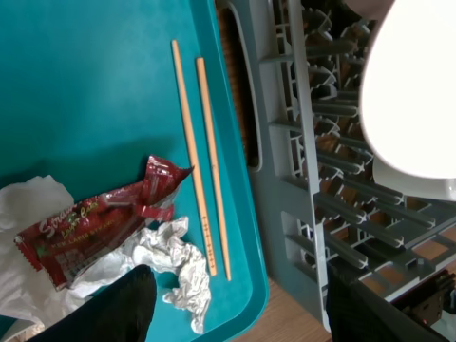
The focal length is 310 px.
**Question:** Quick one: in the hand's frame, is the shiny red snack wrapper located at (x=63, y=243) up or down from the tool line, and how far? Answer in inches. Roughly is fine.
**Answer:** down: 3 inches

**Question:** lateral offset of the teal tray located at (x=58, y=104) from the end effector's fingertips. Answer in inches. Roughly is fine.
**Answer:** left: 6 inches

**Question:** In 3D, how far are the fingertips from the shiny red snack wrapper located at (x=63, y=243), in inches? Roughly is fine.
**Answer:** 7 inches

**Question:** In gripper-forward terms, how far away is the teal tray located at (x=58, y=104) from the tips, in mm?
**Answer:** 167 millimeters

